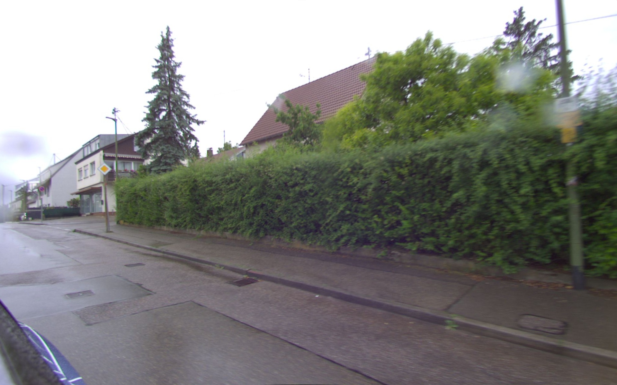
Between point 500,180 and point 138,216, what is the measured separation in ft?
51.4

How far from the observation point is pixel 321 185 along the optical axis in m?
7.45

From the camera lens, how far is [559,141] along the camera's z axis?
15.0 ft

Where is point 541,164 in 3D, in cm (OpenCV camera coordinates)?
(347, -39, 467)

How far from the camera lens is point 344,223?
7153mm

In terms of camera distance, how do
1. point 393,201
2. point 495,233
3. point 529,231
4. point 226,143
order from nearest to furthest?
point 529,231, point 495,233, point 393,201, point 226,143

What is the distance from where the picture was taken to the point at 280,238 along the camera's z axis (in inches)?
345

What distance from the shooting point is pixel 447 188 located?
5.58 meters

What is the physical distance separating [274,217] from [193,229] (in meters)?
4.61

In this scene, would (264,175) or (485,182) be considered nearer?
(485,182)

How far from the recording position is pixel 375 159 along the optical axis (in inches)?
263

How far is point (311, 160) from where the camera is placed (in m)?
7.75

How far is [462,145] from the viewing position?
17.5 ft

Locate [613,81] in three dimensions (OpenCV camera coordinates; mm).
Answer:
(4071, -1405, 4214)

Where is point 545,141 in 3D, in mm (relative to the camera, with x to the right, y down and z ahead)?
(3535, -706, 4681)

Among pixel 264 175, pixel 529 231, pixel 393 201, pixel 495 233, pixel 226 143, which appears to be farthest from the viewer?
pixel 226 143

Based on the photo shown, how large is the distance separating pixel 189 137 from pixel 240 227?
12161 millimetres

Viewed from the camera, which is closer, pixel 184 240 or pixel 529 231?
pixel 529 231

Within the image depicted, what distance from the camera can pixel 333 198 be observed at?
6.88 meters

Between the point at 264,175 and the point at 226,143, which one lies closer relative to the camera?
the point at 264,175

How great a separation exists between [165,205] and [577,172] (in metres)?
13.2

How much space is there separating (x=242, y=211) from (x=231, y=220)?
0.72 metres

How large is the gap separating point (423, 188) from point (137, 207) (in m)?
14.5
